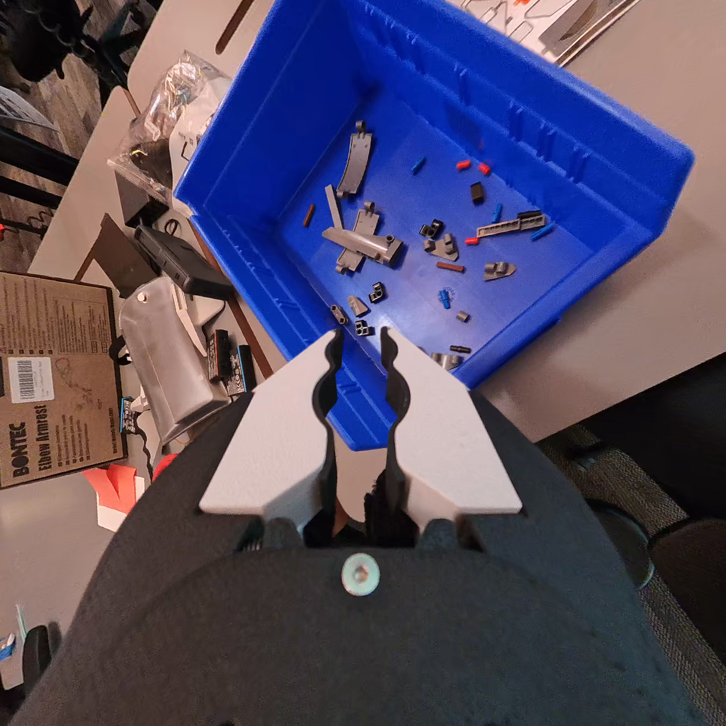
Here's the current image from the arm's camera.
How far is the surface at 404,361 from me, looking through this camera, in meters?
About 0.108 m from the camera.

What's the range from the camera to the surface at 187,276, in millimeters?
Depth: 323 mm.

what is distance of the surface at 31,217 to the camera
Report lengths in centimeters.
I'd estimate 230.1 cm.

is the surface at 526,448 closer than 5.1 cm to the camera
no

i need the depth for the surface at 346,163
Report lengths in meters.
About 0.303 m from the camera.

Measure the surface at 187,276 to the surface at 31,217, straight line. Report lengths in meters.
Approximately 3.207 m.

